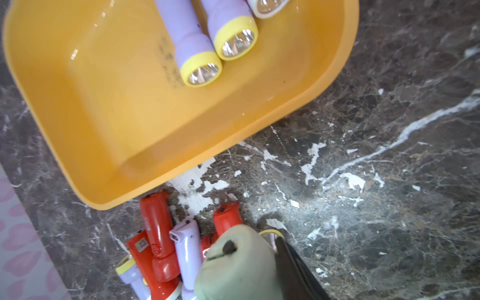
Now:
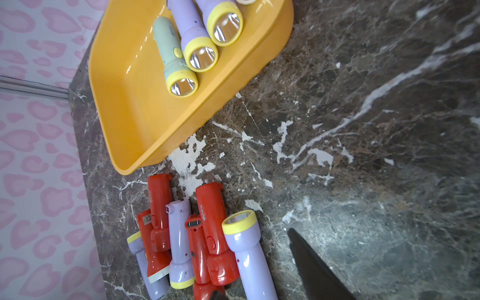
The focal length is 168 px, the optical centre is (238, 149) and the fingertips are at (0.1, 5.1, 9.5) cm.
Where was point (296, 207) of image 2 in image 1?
[323, 226]
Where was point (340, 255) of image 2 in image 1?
[362, 264]
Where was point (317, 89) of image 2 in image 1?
[355, 114]
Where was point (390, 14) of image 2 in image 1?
[441, 47]
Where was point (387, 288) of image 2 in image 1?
[399, 285]
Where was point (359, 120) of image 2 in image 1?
[394, 149]
